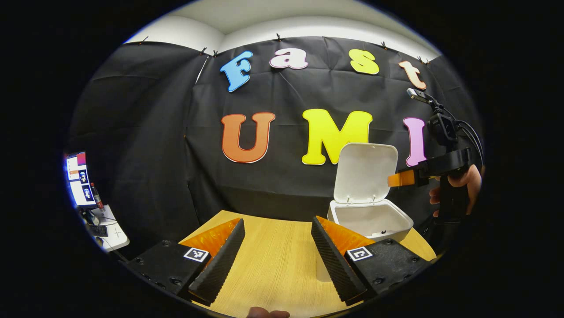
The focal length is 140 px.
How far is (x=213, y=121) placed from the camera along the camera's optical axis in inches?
25.41

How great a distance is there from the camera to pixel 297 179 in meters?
0.62

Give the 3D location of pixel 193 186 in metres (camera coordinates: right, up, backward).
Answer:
(-0.499, -0.168, -0.659)

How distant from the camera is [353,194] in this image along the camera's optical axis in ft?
1.11

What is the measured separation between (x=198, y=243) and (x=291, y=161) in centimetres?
56.6

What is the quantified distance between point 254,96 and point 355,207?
0.69 m

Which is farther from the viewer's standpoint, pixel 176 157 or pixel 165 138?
pixel 176 157

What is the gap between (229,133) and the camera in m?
0.65

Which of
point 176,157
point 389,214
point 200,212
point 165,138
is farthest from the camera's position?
point 200,212

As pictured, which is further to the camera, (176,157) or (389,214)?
(176,157)

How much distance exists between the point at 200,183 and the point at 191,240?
2.334ft

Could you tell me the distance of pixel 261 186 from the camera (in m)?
0.65

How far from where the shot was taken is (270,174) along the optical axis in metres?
0.64

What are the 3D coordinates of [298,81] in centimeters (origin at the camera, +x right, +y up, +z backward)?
(8.1, 44.8, -59.6)

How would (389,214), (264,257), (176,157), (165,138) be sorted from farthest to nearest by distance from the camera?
(176,157)
(165,138)
(264,257)
(389,214)

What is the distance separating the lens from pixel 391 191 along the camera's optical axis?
0.53 meters

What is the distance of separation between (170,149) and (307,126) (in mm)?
690

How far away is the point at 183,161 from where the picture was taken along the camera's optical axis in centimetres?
62.3

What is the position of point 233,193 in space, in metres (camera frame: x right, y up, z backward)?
(-0.251, -0.198, -0.679)

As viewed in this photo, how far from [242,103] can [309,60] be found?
468 mm

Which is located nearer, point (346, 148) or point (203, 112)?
point (346, 148)

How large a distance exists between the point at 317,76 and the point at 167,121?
80.2cm

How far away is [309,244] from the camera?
448mm
